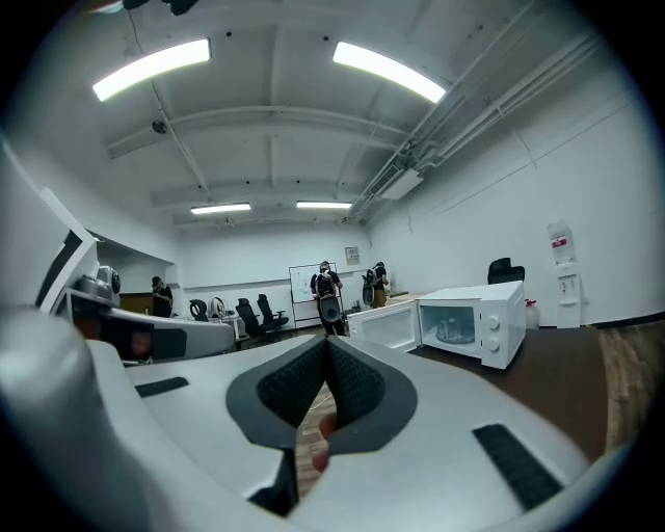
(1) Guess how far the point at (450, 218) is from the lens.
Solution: 2.38 m.
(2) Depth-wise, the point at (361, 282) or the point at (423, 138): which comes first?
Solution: The point at (423, 138).
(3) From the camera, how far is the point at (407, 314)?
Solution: 0.71 m.
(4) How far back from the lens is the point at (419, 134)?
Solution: 2.01 m.
